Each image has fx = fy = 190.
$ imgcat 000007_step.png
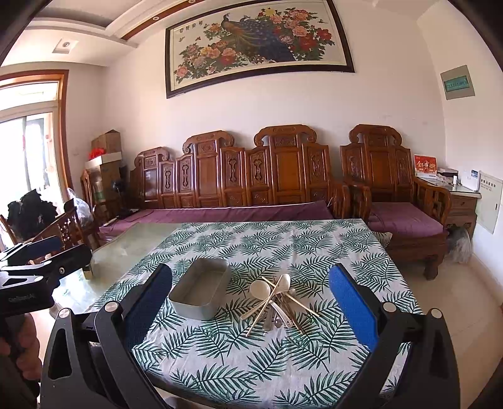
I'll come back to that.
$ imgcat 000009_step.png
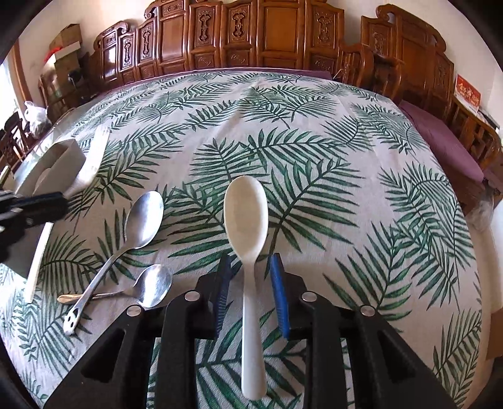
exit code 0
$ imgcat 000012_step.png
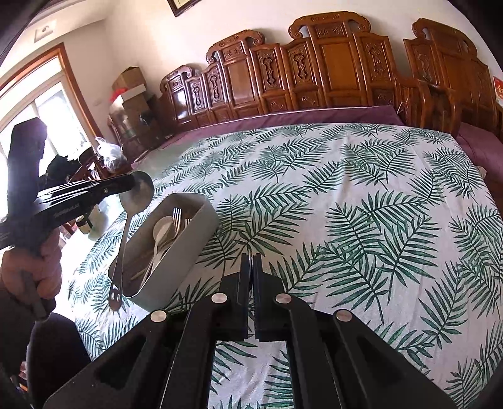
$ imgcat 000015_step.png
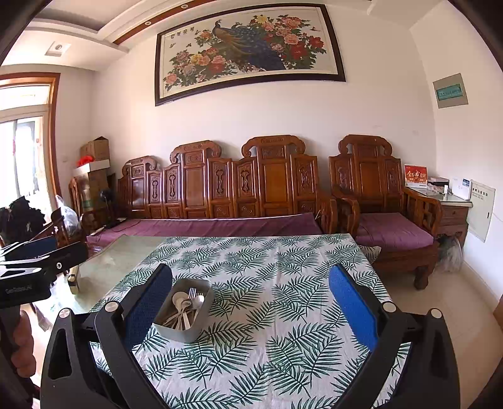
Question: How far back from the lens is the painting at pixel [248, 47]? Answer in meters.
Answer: around 1.3m

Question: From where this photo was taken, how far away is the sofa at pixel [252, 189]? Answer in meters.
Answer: around 1.5m

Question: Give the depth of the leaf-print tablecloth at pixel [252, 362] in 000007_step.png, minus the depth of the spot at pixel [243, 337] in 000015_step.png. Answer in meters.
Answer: -0.1m

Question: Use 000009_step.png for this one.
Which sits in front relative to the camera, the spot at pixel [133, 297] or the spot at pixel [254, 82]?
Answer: the spot at pixel [133, 297]

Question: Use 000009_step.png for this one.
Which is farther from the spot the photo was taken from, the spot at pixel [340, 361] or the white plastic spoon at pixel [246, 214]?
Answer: the white plastic spoon at pixel [246, 214]

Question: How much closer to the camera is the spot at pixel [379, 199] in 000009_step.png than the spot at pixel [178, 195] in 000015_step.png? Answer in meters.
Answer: 1.5m

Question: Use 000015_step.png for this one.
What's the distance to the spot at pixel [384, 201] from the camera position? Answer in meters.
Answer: around 1.3m

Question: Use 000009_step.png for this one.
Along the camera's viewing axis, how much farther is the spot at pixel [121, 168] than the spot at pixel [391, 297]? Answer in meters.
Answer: around 0.1m

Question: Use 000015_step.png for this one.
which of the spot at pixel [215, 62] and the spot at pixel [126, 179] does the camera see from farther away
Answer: the spot at pixel [126, 179]

